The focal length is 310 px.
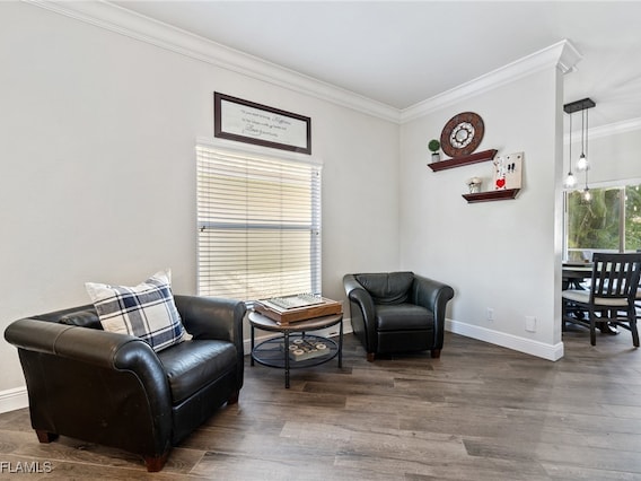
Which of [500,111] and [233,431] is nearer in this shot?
[233,431]

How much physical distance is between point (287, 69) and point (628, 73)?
3430mm

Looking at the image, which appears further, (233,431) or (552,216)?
(552,216)

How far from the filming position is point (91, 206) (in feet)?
7.49

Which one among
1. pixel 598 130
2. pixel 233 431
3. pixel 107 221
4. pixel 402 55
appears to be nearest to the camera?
pixel 233 431

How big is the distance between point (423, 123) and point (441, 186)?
2.81 feet

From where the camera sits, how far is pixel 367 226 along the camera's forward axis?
3785mm

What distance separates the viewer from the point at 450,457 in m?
1.55

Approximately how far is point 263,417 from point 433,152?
320 centimetres

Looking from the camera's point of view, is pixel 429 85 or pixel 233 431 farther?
pixel 429 85

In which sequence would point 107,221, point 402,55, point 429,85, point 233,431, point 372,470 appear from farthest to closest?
point 429,85
point 402,55
point 107,221
point 233,431
point 372,470

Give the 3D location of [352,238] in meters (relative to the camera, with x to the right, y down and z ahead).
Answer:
(0.39, -0.02, 3.65)

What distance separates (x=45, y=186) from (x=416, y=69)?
3.20m

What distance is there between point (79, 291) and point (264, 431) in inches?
63.4

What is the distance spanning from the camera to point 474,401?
2.06 meters

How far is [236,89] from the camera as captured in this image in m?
2.90

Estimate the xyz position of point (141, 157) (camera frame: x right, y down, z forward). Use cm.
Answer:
(-137, -64, 246)

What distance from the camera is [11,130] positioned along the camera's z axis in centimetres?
205

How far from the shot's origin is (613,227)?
444cm

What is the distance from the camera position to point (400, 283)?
337 cm

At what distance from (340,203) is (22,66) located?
268 cm

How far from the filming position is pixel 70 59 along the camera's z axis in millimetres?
2219

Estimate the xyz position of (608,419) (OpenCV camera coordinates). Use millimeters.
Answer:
(1761, 1091, 1816)
